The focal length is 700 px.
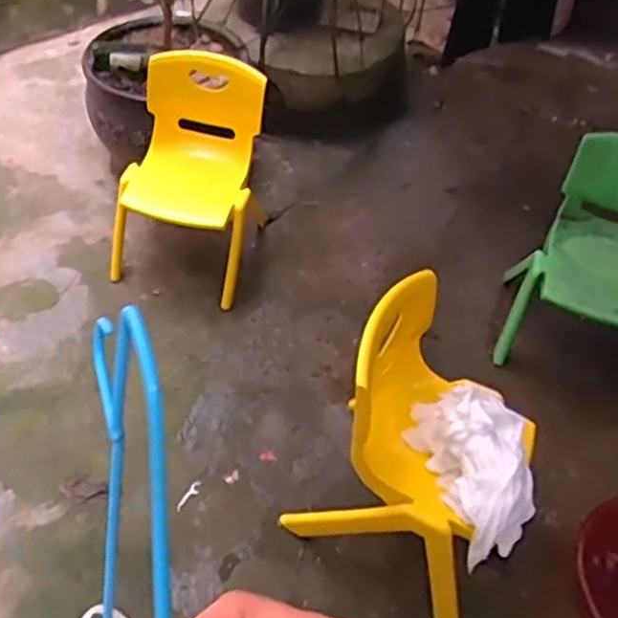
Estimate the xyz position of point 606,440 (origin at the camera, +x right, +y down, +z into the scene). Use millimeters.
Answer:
(609, 266, 1594)

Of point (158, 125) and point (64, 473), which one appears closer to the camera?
point (64, 473)

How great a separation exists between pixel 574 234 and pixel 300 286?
620 mm

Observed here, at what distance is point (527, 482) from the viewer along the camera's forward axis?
1.170 metres

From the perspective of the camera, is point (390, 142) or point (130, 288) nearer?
point (130, 288)

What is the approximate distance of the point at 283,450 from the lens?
149.7 cm

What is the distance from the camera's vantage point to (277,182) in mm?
1984

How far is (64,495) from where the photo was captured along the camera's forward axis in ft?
4.488

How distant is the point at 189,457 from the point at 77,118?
1.090m

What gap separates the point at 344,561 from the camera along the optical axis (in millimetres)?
1368

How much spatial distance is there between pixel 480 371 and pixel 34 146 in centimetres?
133.7

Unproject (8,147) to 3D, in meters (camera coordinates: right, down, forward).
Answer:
(-0.866, -0.462, 1.909)

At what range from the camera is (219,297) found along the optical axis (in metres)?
1.698

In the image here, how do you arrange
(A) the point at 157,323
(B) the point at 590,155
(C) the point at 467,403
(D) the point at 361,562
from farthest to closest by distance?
1. (A) the point at 157,323
2. (B) the point at 590,155
3. (D) the point at 361,562
4. (C) the point at 467,403

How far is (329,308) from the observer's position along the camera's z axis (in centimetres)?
174.8

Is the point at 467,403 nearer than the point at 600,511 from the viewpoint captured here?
Yes

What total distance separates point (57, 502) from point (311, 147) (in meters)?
1.175

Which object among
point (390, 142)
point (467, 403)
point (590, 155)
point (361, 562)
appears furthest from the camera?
point (390, 142)

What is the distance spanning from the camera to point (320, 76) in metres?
1.883

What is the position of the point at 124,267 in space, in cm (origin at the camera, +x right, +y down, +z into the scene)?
(-45.6, -10.2, 170.2)

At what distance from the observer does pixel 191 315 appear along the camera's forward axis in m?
1.694

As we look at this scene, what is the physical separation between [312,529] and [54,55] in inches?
65.17

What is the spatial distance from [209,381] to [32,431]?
0.388 metres
